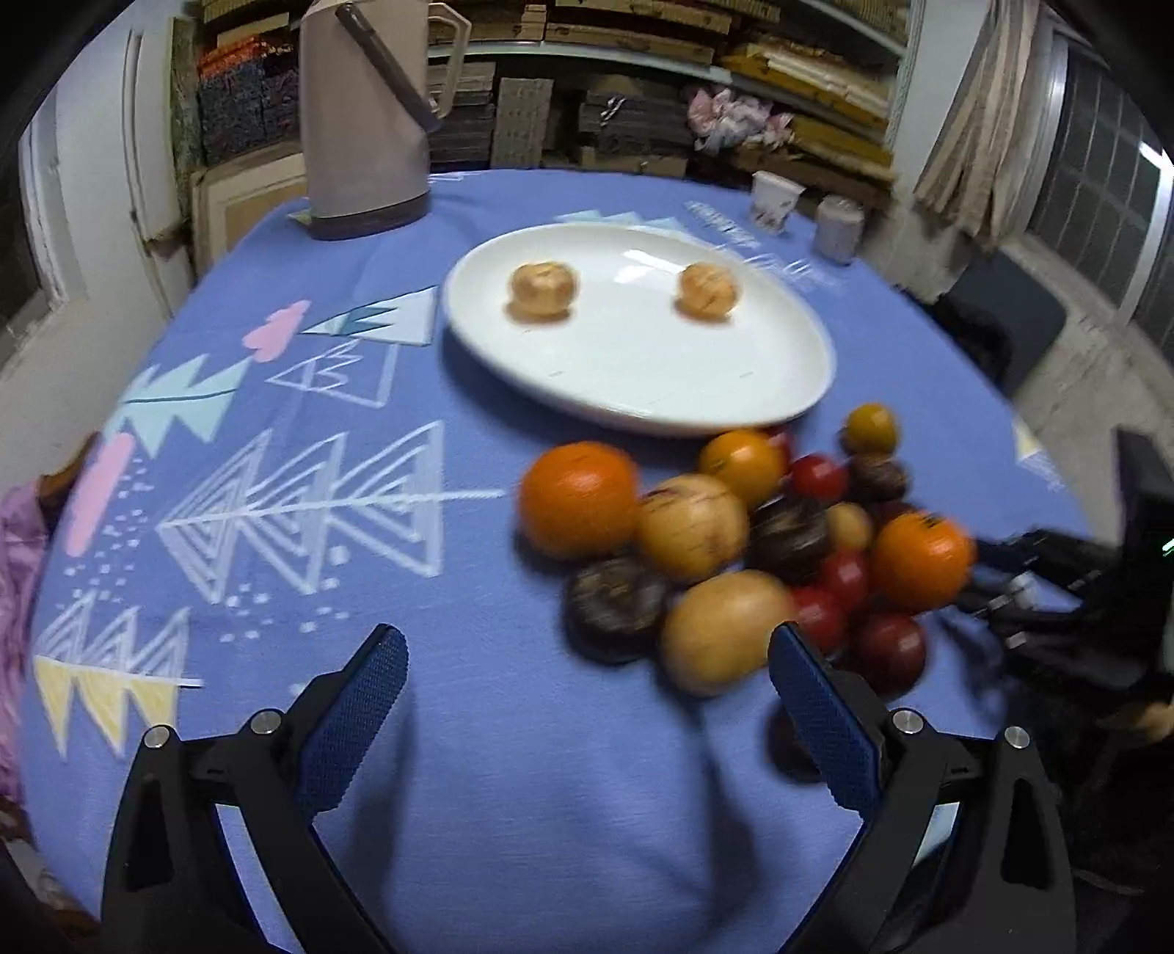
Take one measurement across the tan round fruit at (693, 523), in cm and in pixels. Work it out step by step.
Actual size ≈ 4.1 cm
Opposite edges: (654, 563), (728, 489)
Size in pixels = √((728 − 654)² + (563 − 489)²) = 105 px
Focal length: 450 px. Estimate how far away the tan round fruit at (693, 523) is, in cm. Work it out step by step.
Depth = focal length × actual size ÷ size in pixels = 450 × 4.1 ÷ 105 = 17.6 cm
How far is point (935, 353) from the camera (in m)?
0.39
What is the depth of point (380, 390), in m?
0.24
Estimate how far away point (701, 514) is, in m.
0.17
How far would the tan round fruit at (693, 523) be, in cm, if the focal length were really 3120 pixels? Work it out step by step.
Depth = focal length × actual size ÷ size in pixels = 3120 × 4.1 ÷ 105 = 121.8 cm
